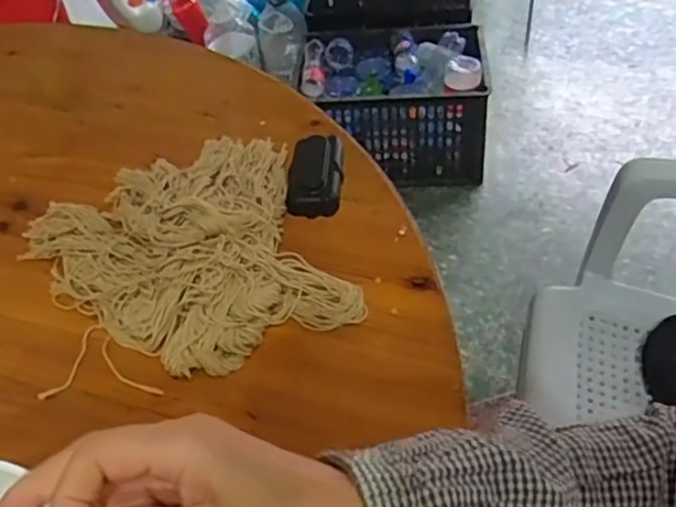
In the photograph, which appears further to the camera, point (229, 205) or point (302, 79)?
point (302, 79)

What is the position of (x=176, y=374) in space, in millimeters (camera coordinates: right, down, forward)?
(-124, 93, 508)

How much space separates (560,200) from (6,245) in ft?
4.522

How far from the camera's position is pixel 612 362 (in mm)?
910

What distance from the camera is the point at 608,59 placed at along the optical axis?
2118mm

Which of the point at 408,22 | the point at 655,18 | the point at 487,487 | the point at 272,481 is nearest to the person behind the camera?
the point at 272,481

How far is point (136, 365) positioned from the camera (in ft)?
1.716

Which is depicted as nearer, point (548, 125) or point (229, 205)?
point (229, 205)

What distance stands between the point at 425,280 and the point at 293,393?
0.148 m

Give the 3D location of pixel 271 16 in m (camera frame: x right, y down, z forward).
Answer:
(-0.189, -0.678, 1.884)

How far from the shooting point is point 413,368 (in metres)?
0.501

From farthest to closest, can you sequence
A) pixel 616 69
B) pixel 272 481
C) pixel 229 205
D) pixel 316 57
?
pixel 616 69 > pixel 316 57 > pixel 229 205 > pixel 272 481

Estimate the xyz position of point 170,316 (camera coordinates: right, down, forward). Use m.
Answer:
(-0.132, 0.049, 0.520)

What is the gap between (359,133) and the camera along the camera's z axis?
5.529ft

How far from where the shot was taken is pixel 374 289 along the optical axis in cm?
55.7

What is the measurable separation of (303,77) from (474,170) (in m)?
0.513

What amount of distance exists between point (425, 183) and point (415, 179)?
0.030m

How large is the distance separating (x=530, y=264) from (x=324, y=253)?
107.9 cm

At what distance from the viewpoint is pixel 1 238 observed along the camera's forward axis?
64.3 centimetres

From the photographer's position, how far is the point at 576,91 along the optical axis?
2007mm

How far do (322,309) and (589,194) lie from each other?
1.325m

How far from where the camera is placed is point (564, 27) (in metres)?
2.240

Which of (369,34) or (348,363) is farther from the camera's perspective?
(369,34)
